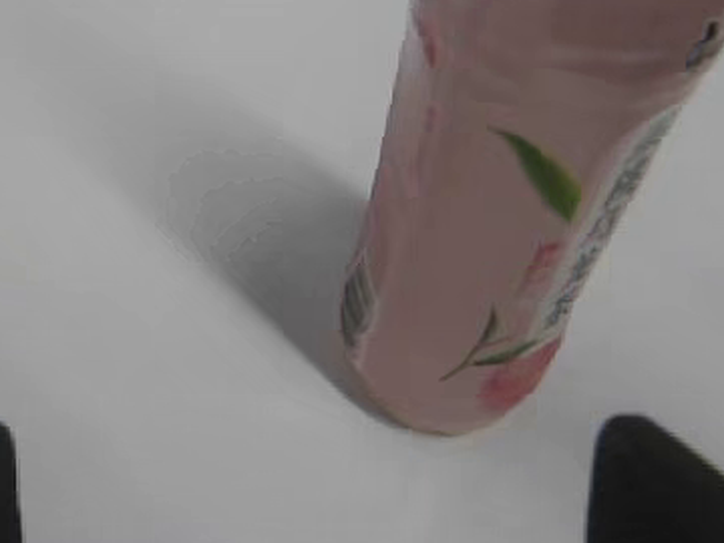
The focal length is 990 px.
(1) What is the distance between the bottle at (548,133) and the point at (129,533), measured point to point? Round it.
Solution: 0.16 m
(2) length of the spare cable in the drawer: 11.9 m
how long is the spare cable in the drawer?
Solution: the spare cable is 11.9 m long.
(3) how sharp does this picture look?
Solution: a bit soft and blurry
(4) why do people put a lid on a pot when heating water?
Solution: the lid keeps heat in so the water boils faster.
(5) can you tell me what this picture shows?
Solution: a pink bottle with leaf designs on its wrap stands on a plain pale surface, casting a shadow to the left, with dark gripper tips at the bottom corners.
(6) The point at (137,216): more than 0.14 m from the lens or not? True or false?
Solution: true
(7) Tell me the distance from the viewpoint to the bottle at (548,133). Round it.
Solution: 0.20 m
